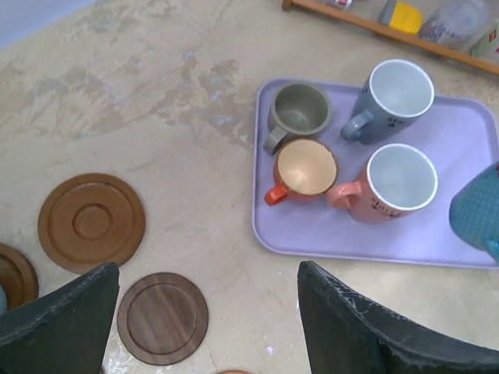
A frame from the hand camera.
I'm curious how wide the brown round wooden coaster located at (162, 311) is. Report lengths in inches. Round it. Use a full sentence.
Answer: The brown round wooden coaster located at (162, 311) measures 3 in across.
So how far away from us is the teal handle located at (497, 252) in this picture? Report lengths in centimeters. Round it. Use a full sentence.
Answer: The teal handle located at (497, 252) has a depth from the camera of 29 cm.
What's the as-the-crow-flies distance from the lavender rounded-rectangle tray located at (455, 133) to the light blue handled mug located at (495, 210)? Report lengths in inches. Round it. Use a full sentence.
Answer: The 3D distance between the lavender rounded-rectangle tray located at (455, 133) and the light blue handled mug located at (495, 210) comes to 9 in.
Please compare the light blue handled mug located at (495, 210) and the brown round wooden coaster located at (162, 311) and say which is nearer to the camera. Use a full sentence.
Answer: Of the light blue handled mug located at (495, 210) and the brown round wooden coaster located at (162, 311), nearest the camera position is the light blue handled mug.
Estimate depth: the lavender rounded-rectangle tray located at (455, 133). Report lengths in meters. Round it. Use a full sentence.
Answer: The camera is separated from the lavender rounded-rectangle tray located at (455, 133) by 0.49 m.
